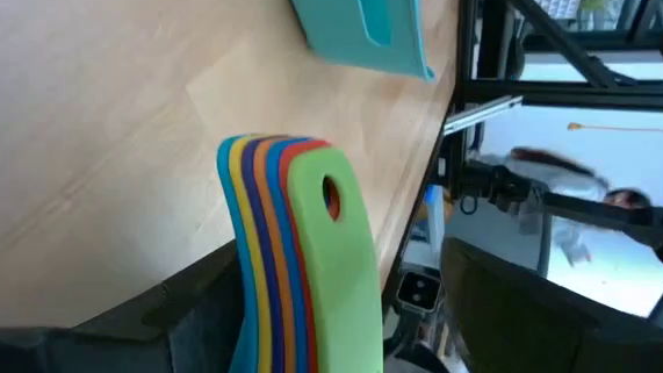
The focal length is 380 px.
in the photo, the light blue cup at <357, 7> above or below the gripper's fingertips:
above
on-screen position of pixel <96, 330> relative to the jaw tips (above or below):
below
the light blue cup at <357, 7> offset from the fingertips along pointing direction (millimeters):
67
